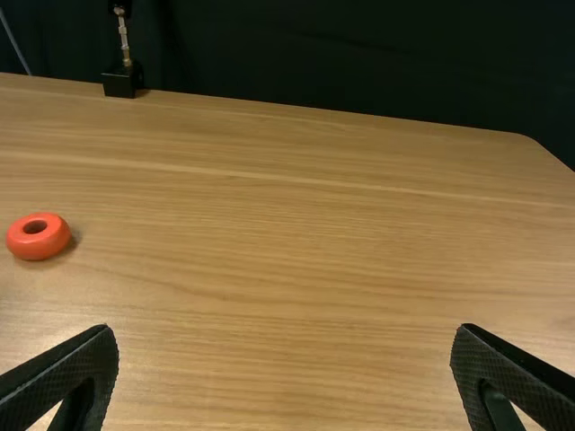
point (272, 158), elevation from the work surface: 0cm
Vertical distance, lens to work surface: 22cm
